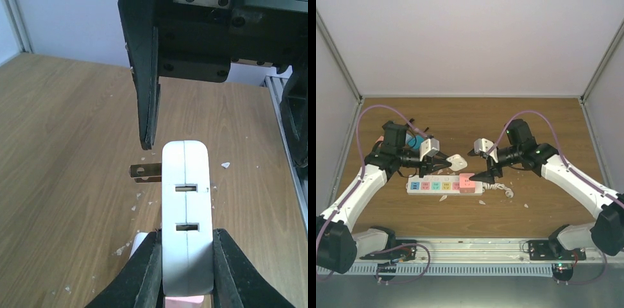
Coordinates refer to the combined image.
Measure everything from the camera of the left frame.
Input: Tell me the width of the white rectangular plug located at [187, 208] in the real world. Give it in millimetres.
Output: ~16 mm.
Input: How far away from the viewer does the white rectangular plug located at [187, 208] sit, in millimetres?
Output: ~81 mm.
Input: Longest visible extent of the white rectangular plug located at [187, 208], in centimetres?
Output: ~5.1 cm.
